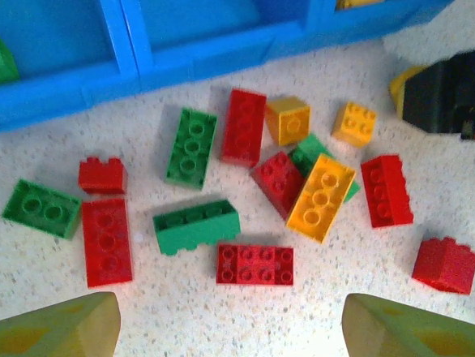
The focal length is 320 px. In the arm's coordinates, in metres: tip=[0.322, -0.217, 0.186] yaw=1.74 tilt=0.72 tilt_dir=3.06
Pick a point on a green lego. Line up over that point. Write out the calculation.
Green lego: pixel (35, 206)
Where the gripper would land: (186, 281)
Gap right in the image ≈ -0.116 m
Gap up in the image ≈ 0.055 m
Image right, in the arm's axes = (cos(yaw), sin(yaw)) = (cos(1.74), sin(1.74)) = (-0.168, 0.986)
Image up, in the arm's axes = (-sin(yaw), cos(yaw)) = (-0.986, -0.168)
Move = gap right × image right + gap up × image up = -0.116 × (-0.168, 0.986) + 0.055 × (-0.986, -0.168) = (-0.035, -0.124) m
Target = tip + move = (0.322, -0.217) + (-0.035, -0.124) = (0.287, -0.341) m
Distance to move = √((-0.035)² + (-0.124)²) = 0.129 m
Lined up before the move (within 0.02 m)? 0.129 ≥ 0.02, so no
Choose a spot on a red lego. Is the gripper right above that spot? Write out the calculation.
Red lego: pixel (446, 264)
Where the gripper would land: (186, 281)
Gap right in the image ≈ 0.218 m
Gap up in the image ≈ 0.013 m
Image right, in the arm's axes = (cos(yaw), sin(yaw)) = (cos(1.74), sin(1.74)) = (-0.168, 0.986)
Image up, in the arm's axes = (-sin(yaw), cos(yaw)) = (-0.986, -0.168)
Move = gap right × image right + gap up × image up = 0.218 × (-0.168, 0.986) + 0.013 × (-0.986, -0.168) = (-0.049, 0.213) m
Target = tip + move = (0.322, -0.217) + (-0.049, 0.213) = (0.273, -0.004) m
Distance to move = √((-0.049)² + 0.213²) = 0.219 m
Lined up (within 0.02 m)? 0.219 ≥ 0.02, so no
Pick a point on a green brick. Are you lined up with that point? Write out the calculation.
Green brick: pixel (197, 126)
Where the gripper would land: (186, 281)
Gap right in the image ≈ 0.003 m
Gap up in the image ≈ 0.127 m
Image right, in the arm's axes = (cos(yaw), sin(yaw)) = (cos(1.74), sin(1.74)) = (-0.168, 0.986)
Image up, in the arm's axes = (-sin(yaw), cos(yaw)) = (-0.986, -0.168)
Move = gap right × image right + gap up × image up = 0.003 × (-0.168, 0.986) + 0.127 × (-0.986, -0.168) = (-0.126, -0.018) m
Target = tip + move = (0.322, -0.217) + (-0.126, -0.018) = (0.196, -0.235) m
Distance to move = √((-0.126)² + (-0.018)²) = 0.127 m
Lined up (within 0.02 m)? 0.127 ≥ 0.02, so no
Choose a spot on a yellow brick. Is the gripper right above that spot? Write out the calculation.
Yellow brick: pixel (319, 200)
Where the gripper would land: (186, 281)
Gap right in the image ≈ 0.099 m
Gap up in the image ≈ 0.062 m
Image right, in the arm's axes = (cos(yaw), sin(yaw)) = (cos(1.74), sin(1.74)) = (-0.168, 0.986)
Image up, in the arm's axes = (-sin(yaw), cos(yaw)) = (-0.986, -0.168)
Move = gap right × image right + gap up × image up = 0.099 × (-0.168, 0.986) + 0.062 × (-0.986, -0.168) = (-0.078, 0.087) m
Target = tip + move = (0.322, -0.217) + (-0.078, 0.087) = (0.244, -0.130) m
Distance to move = √((-0.078)² + 0.087²) = 0.117 m
Lined up (within 0.02 m)? 0.117 ≥ 0.02, so no
